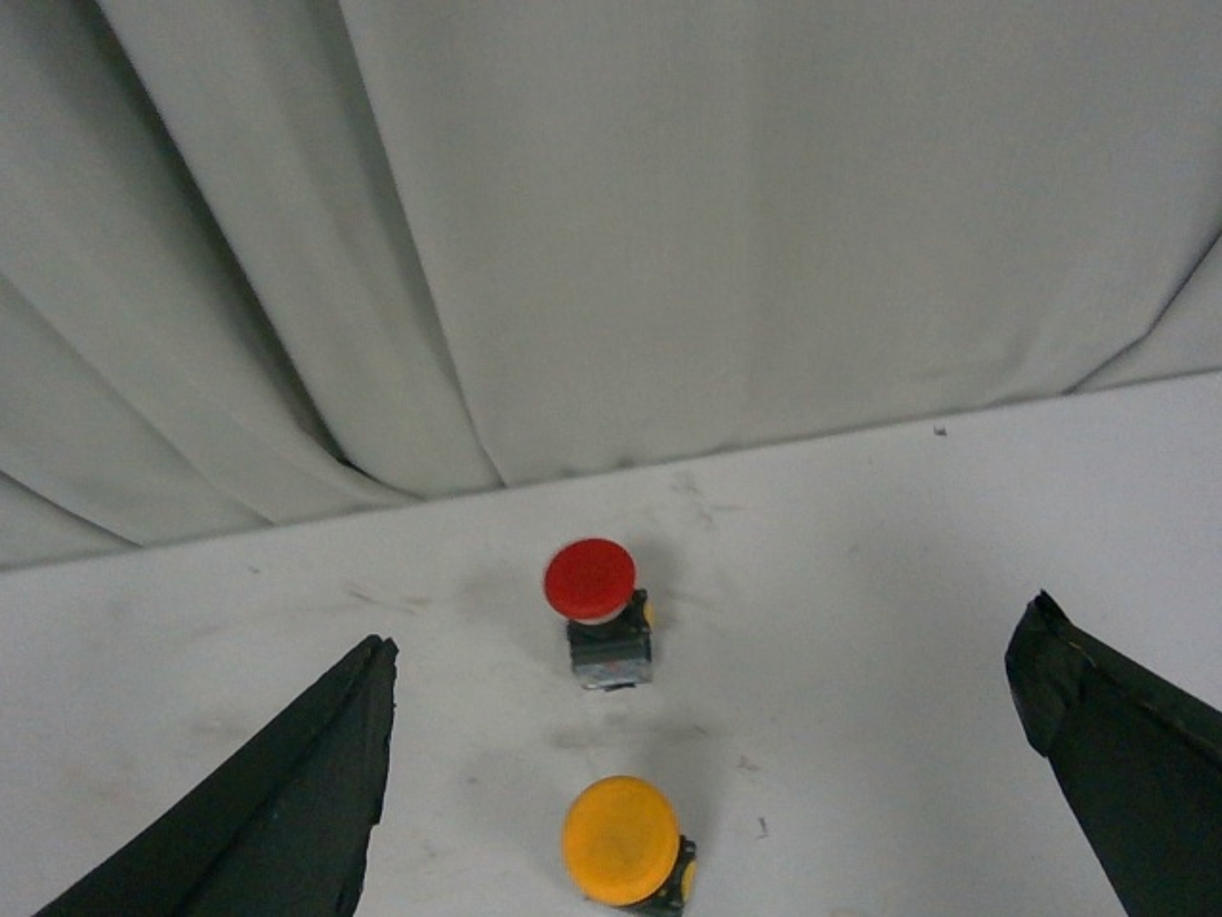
**Question:** The red-capped button near (592, 574) width in centimeters? Tell me briefly.
**Answer:** About 3.7 centimetres, judging by the image.

**Question:** Tell me which of the round yellow-orange cap near (621, 826) and the red-capped button near (592, 574) sits nearer to the lens. Tell me briefly.
**Answer:** The round yellow-orange cap.

